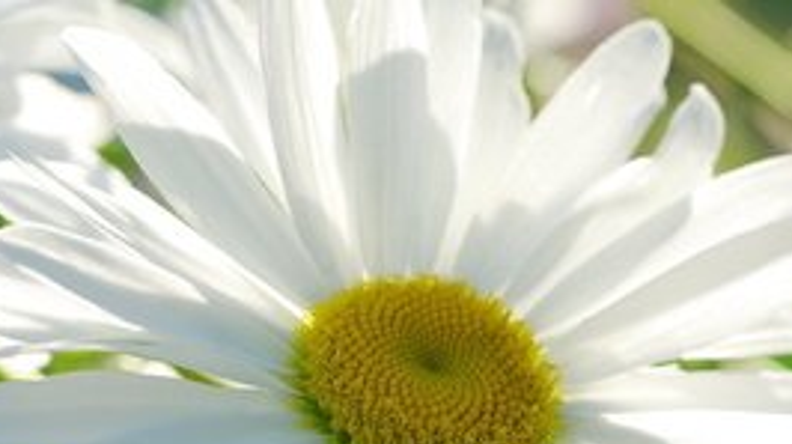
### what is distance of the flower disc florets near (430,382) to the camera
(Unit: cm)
approximately 27.4 centimeters

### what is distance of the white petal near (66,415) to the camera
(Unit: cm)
approximately 25.0 centimeters

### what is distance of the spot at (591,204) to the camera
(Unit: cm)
approximately 27.3 centimeters

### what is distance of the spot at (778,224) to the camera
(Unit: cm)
approximately 26.5 centimeters

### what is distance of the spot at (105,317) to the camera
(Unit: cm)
approximately 25.4 centimeters

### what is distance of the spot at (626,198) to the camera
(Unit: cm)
approximately 27.1 centimeters

